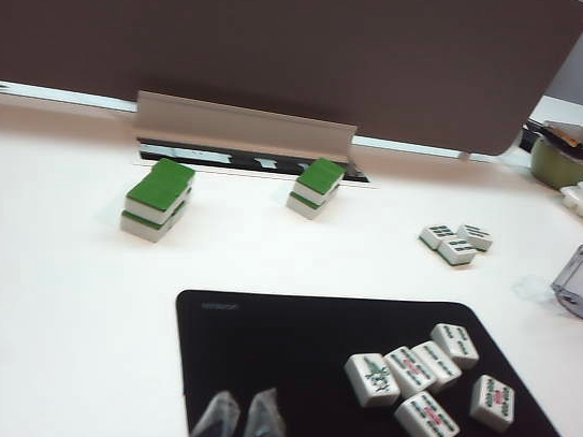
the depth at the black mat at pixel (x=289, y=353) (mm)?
456 mm
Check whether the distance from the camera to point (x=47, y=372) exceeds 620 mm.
No
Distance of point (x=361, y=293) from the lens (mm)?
569 mm
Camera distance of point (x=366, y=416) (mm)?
427 mm
